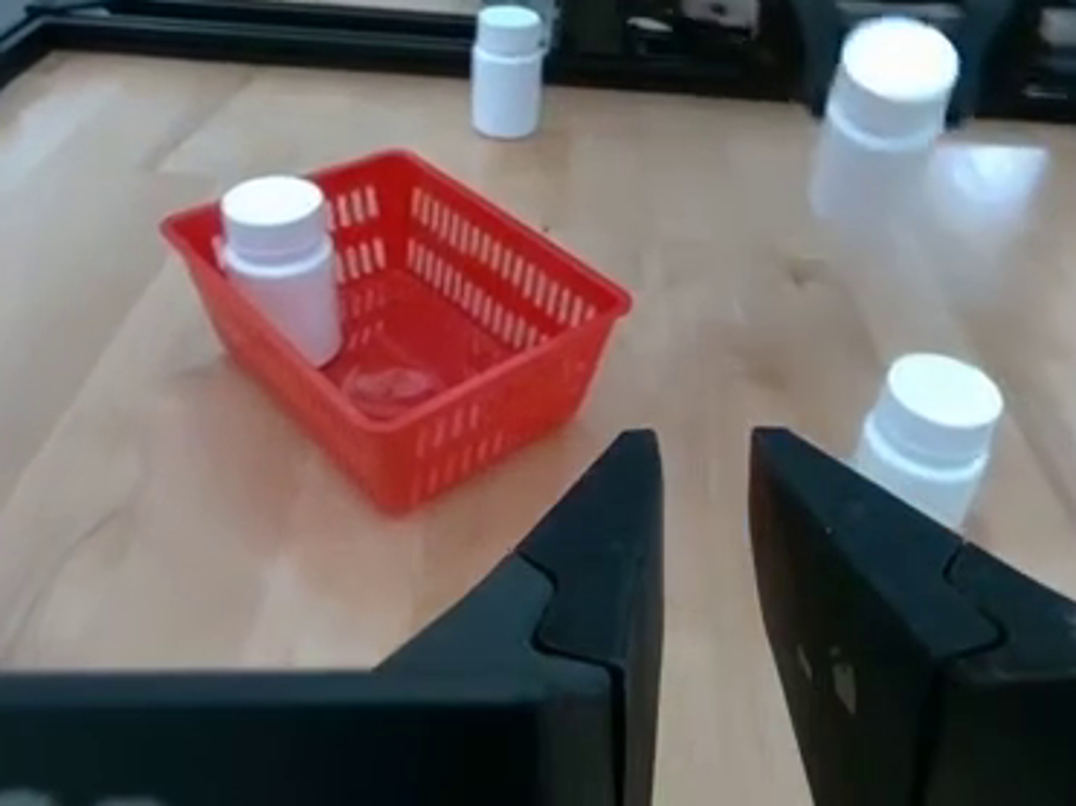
Is the measured width of the round white cap seen at (276,201) above 0.01 metres? Answer: Yes
which direction does the round white cap seen at (276,201) need to be dragged to reach the red basket seen at (482,314), right or left? Answer: Right
